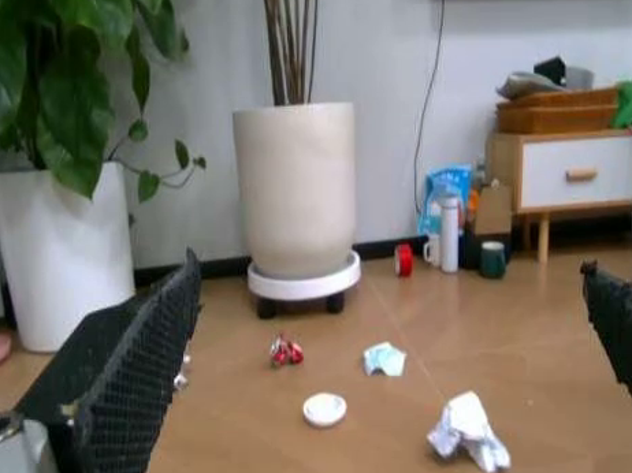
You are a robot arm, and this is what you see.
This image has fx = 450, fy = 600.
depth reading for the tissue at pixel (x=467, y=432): 0.76 m
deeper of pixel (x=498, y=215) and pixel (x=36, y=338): pixel (x=498, y=215)
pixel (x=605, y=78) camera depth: 1.94 m
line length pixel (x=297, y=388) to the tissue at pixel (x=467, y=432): 0.44 m
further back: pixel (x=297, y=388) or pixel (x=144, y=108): pixel (x=144, y=108)
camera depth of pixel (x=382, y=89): 1.86 m
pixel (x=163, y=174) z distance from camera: 1.85 m
